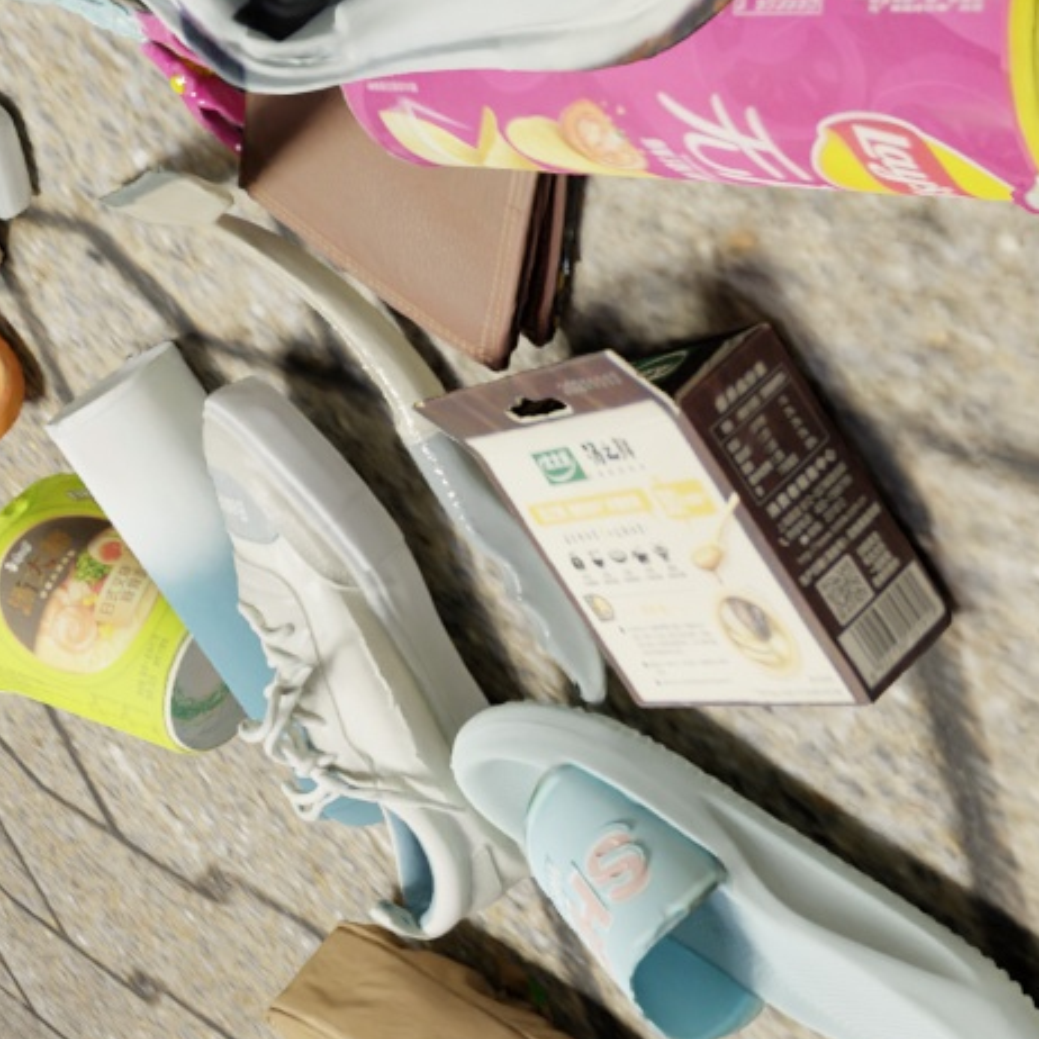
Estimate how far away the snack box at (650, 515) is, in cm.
60.3
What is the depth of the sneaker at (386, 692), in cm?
79.7
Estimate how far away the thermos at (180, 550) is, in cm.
86.4
